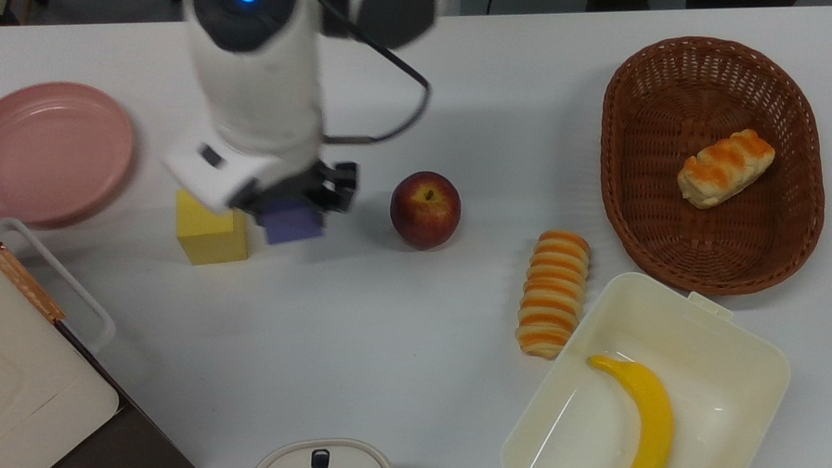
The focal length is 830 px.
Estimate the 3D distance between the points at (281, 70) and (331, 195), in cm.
27.4
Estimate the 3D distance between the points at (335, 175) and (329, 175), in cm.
0.6
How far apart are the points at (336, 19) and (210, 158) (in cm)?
14.4
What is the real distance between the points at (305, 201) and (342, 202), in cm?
3.5
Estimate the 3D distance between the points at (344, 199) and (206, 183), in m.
0.176
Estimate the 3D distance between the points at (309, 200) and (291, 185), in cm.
6.9
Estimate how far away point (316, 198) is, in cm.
79.2
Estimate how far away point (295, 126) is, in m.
0.620
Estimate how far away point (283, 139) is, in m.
0.623
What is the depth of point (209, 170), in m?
0.639
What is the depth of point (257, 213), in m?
0.821
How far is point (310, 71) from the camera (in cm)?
57.5
